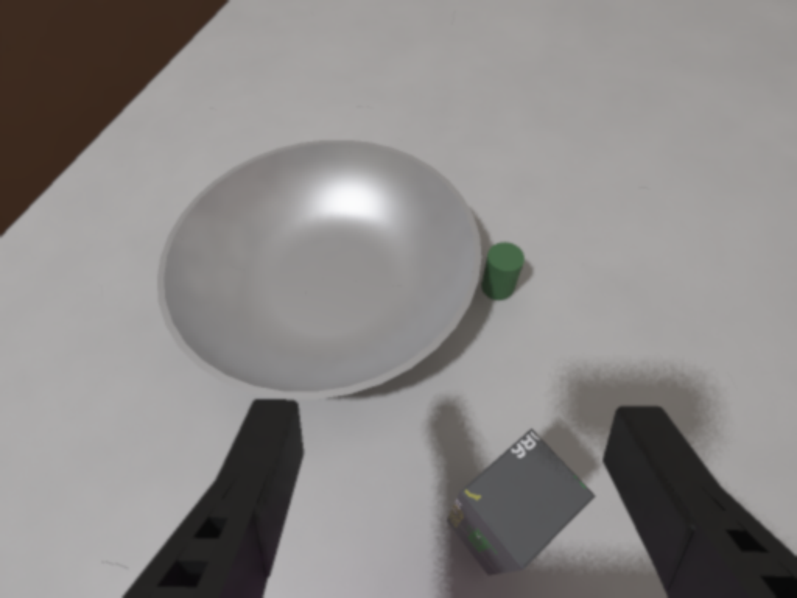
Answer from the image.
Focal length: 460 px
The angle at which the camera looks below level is 58 degrees.
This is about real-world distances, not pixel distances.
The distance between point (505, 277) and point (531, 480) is 11.0 cm.
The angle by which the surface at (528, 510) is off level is 0 degrees.
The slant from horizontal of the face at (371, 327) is 1 degree.
